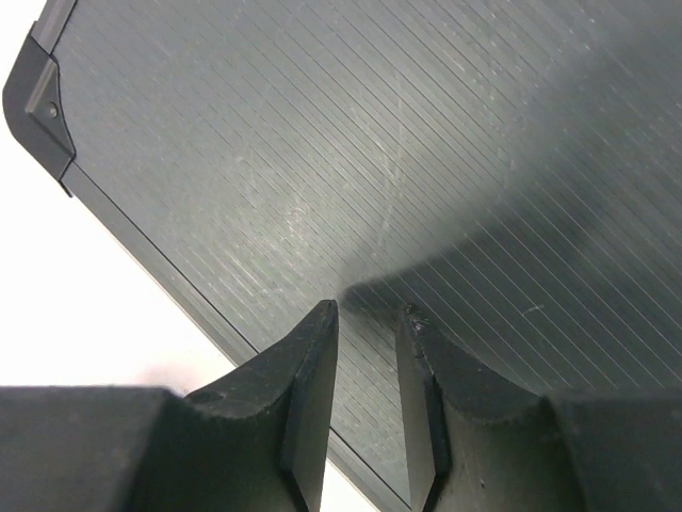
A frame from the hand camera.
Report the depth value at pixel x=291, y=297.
~15.1 centimetres.
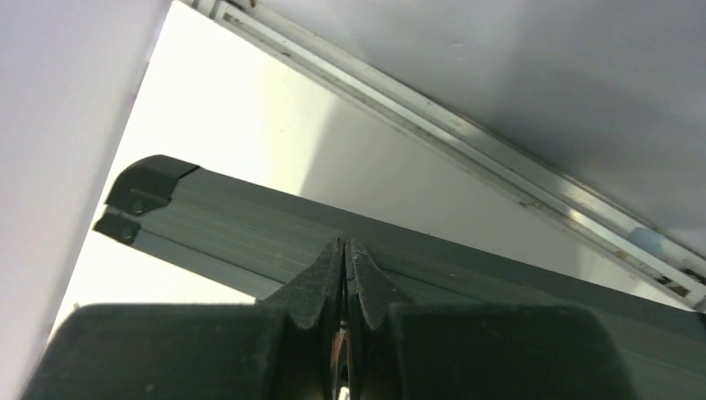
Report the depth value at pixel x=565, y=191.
~37.5 centimetres.
